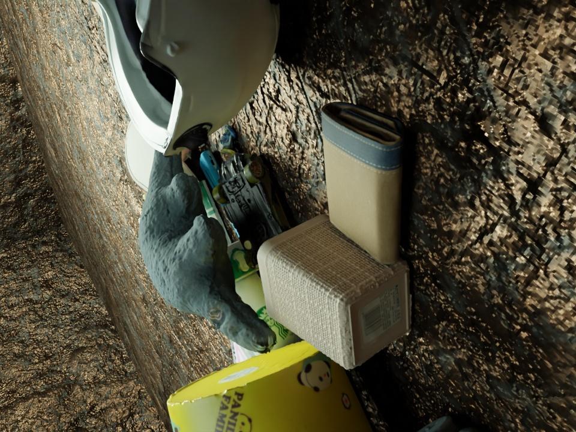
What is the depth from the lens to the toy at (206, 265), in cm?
65.1
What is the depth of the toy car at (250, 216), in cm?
63.0
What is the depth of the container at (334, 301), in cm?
49.6
